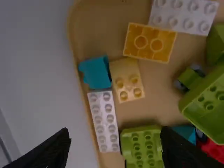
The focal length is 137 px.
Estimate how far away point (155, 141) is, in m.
0.175
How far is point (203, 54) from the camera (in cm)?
15.6
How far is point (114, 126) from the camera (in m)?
0.188
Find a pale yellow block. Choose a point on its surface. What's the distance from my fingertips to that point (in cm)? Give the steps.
Where the fingertips would meet: at (115, 134), depth ≈ 9.5 cm
Pale yellow block: at (126, 80), depth ≈ 15.6 cm
Forward = object depth - fingertip depth = 15.6 - 9.5 = 6.1 cm
Right of the fingertips ≈ 1.3 cm
Down from the fingertips ≈ -4.1 cm
Straight-line distance = sqrt(forward^2 + right^2 + down^2) = sqrt(6.1^2 + 1.3^2 + (-4.1)^2) = 7.5 cm
